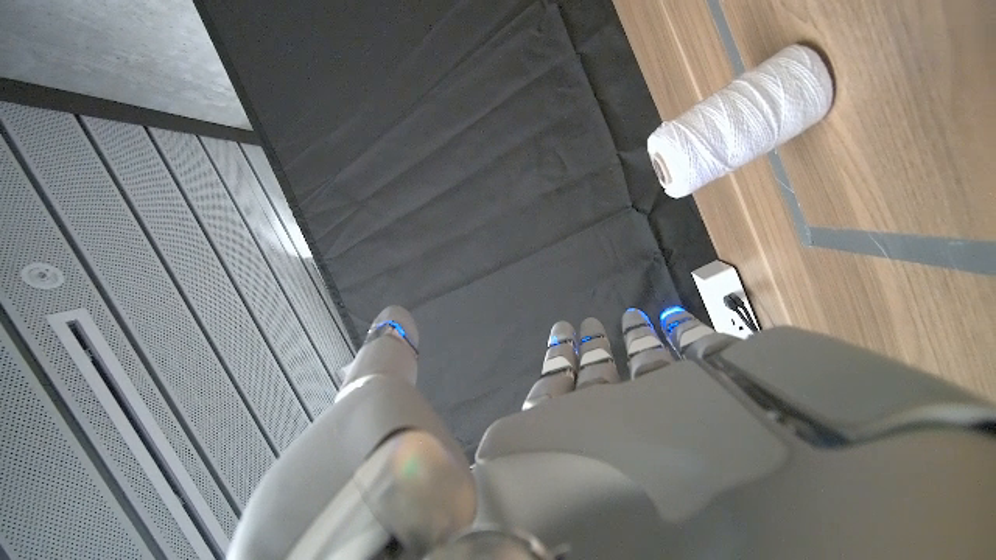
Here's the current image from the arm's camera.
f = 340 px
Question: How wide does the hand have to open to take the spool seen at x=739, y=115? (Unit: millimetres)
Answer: 48 mm

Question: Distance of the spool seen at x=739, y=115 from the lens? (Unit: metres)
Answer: 0.222 m

